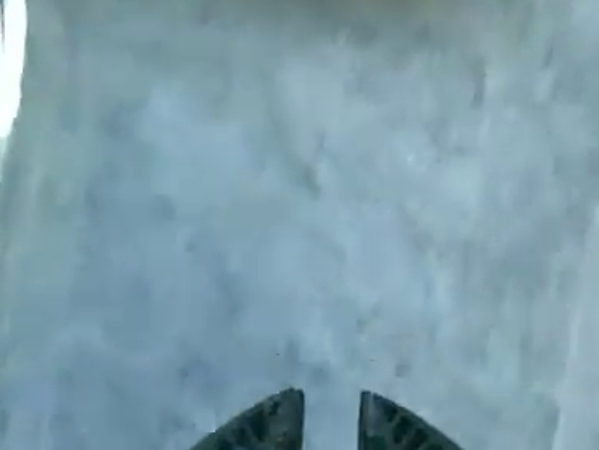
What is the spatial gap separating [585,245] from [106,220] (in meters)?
0.095

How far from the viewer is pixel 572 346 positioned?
0.139m

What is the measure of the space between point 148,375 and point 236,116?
0.175 ft

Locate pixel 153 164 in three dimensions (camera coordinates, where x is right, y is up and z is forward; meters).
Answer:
(-0.028, 0.012, 0.146)

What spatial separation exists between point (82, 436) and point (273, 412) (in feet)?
0.127

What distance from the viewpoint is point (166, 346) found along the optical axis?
137 mm

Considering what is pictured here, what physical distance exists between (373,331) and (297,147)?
0.040m

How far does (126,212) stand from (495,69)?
3.20 inches

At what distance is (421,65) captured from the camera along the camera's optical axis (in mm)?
153

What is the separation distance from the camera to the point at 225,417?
133 millimetres

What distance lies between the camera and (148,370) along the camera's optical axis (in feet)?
0.445

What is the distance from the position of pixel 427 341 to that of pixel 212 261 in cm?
4.4

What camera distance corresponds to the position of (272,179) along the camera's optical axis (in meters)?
0.146

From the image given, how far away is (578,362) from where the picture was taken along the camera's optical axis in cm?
13.8

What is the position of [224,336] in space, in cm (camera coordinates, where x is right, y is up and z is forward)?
(-1.4, -2.1, 13.7)

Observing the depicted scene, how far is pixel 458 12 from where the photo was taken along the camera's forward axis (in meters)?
0.157

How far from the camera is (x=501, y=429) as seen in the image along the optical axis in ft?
0.440

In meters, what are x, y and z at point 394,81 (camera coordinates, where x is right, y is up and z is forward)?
(0.020, 0.030, 0.152)
